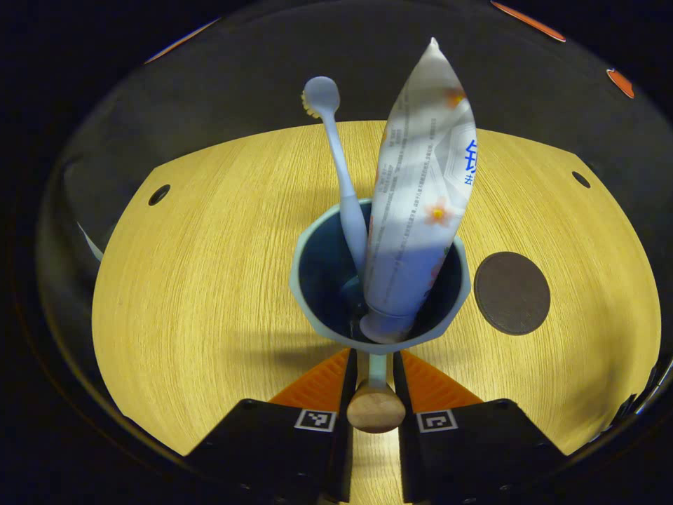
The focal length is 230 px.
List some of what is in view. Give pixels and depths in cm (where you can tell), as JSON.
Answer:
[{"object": "desk", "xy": [207, 266], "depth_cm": 23.4}, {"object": "cup", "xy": [316, 308]}]

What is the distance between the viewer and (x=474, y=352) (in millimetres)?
148

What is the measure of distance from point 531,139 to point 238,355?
2.410ft

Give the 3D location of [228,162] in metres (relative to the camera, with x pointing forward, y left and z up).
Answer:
(0.357, 0.210, 0.189)

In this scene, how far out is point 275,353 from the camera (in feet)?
0.571

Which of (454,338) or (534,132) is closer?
(454,338)

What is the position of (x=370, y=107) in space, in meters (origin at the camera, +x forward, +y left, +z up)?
(0.352, -0.052, 0.324)

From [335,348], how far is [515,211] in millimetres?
283

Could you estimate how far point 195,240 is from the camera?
0.262 m

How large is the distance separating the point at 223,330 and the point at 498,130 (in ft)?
2.093

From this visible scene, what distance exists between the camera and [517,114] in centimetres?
27.8

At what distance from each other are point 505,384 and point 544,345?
0.062 meters

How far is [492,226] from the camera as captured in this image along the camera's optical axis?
21.2cm

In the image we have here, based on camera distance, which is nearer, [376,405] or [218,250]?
[376,405]

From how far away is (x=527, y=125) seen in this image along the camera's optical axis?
0.972 feet

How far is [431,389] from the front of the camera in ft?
0.265

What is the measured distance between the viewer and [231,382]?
0.525ft

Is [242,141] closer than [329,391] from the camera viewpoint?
No
